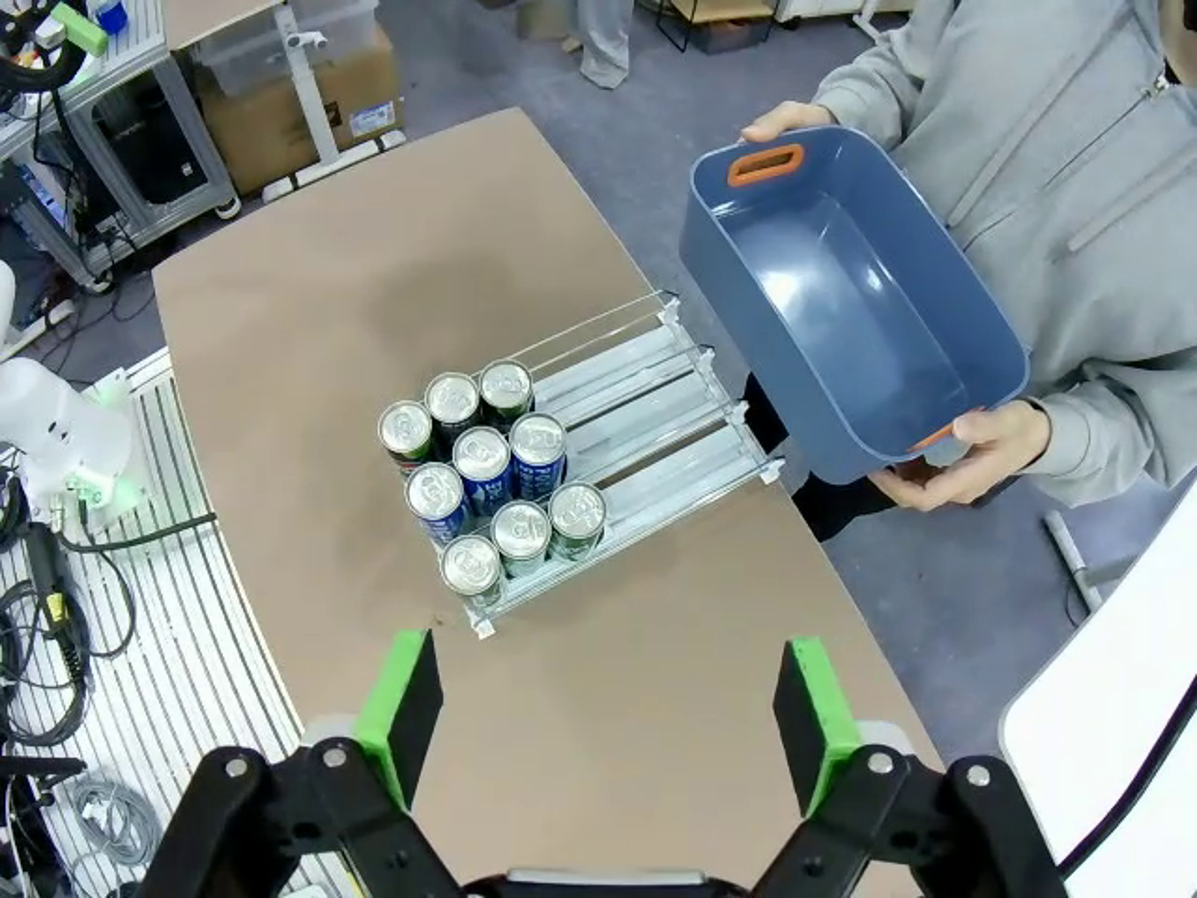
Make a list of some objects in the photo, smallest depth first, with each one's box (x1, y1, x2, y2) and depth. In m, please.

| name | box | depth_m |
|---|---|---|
| coiled gray cable | [69, 778, 163, 881] | 0.657 |
| clear plastic storage box | [196, 0, 380, 95] | 1.415 |
| cardboard box | [198, 28, 402, 195] | 1.657 |

